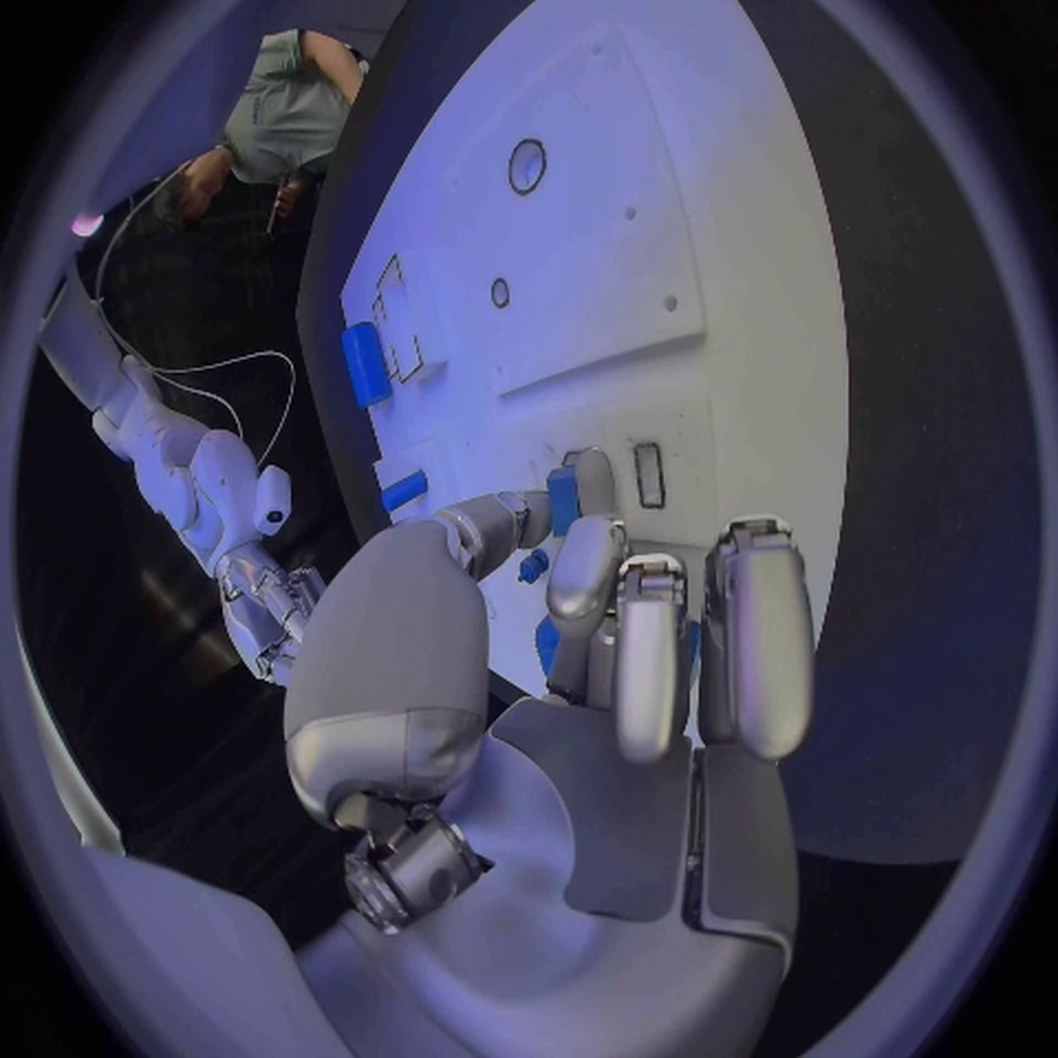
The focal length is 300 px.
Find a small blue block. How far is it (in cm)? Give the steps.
Location: (364, 362)
Endpoints: (356, 324), (376, 401)
Size in the image = sqrt((376 - 356)**2 + (401 - 324)**2) = 80 px
Real size ~ 6.3 cm
Depth = focal length * real size / size in the image = 300 * 6.3 / 80 = 23.6 cm
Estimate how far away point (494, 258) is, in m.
0.128
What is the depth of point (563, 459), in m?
0.149
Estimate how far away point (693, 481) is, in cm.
10.9
